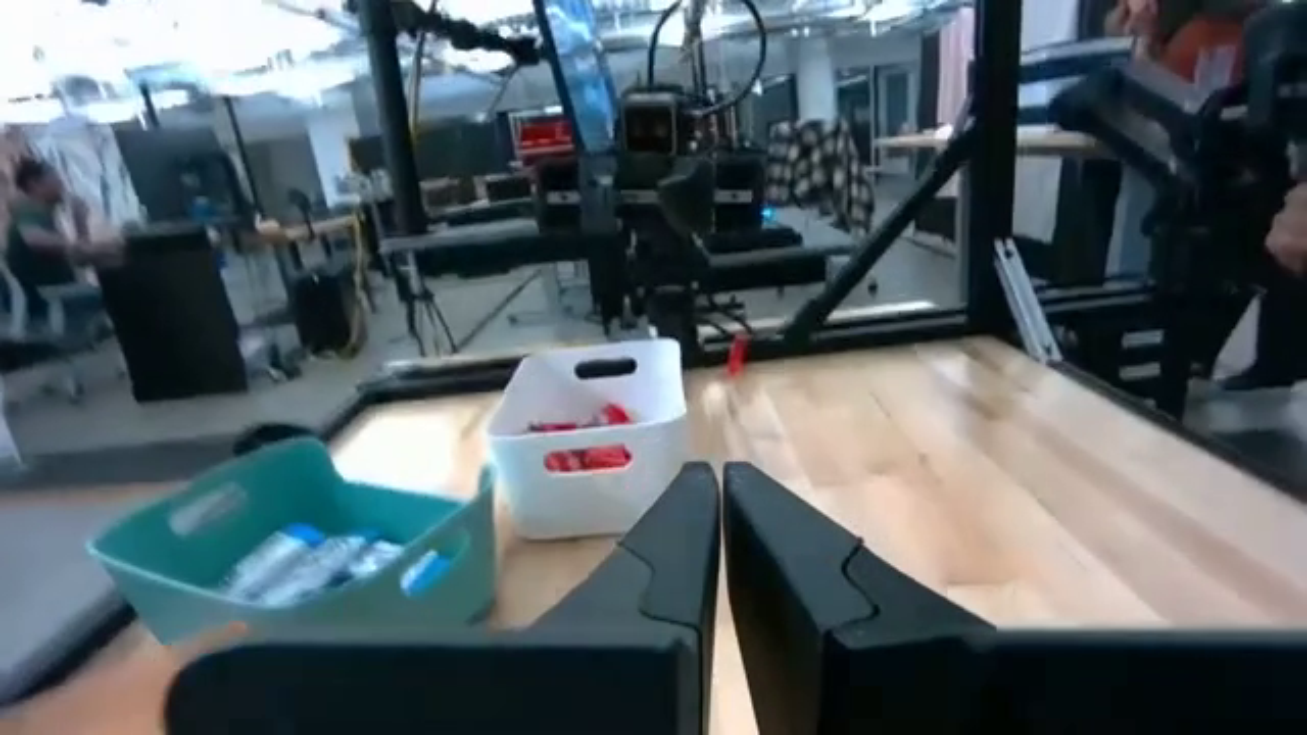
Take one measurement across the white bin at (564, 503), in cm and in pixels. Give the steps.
True size ≈ 12.5 cm
Edges: (491, 452), (686, 430)
Size in pixels = √((686 - 491)² + (452 - 430)²) = 196 px
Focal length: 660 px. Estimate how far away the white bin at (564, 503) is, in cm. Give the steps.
Distance = focal length × true size / size in pixels = 660 × 12.5 / 196 = 42.1 cm
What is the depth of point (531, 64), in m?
1.301
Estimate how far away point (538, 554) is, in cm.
43.7
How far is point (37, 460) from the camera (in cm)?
318.4
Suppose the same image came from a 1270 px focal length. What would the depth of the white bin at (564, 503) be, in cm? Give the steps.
Distance = focal length × true size / size in pixels = 1270 × 12.5 / 196 = 81.0 cm
